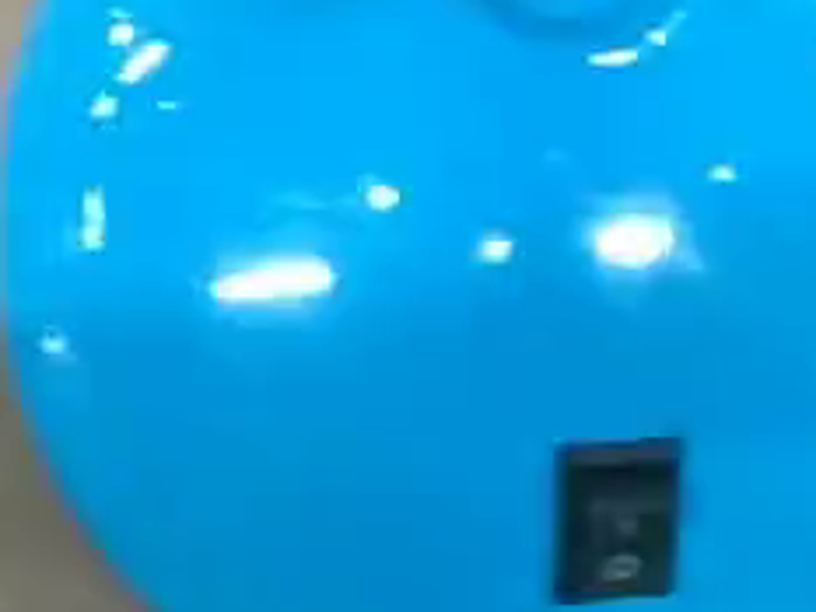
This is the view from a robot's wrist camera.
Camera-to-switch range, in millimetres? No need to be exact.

~157 mm.

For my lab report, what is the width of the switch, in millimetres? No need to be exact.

~14 mm.

